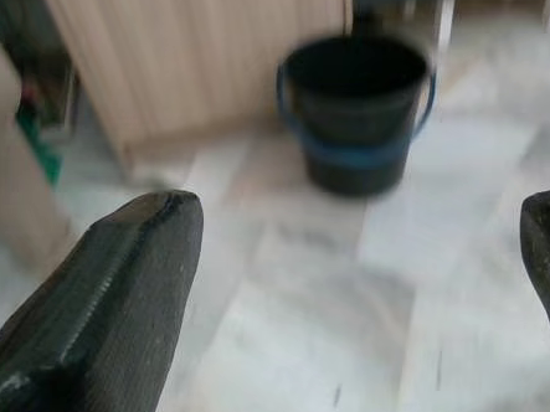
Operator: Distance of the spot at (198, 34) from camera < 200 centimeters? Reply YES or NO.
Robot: YES
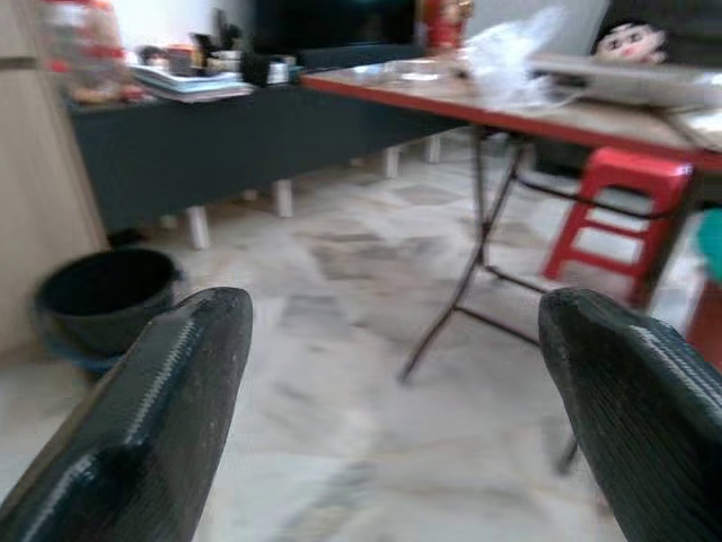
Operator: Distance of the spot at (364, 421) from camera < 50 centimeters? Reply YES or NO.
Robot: NO
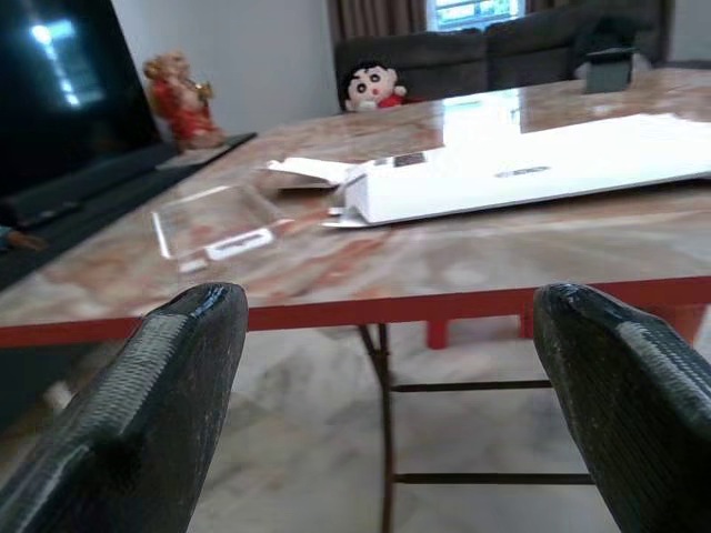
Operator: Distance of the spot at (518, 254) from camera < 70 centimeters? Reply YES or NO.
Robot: YES
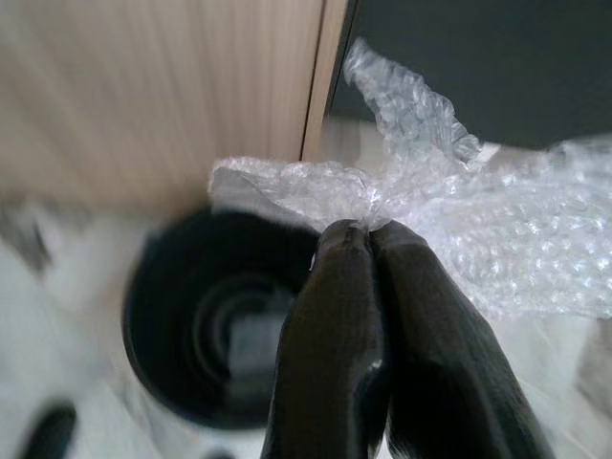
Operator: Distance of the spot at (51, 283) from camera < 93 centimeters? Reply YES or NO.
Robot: YES
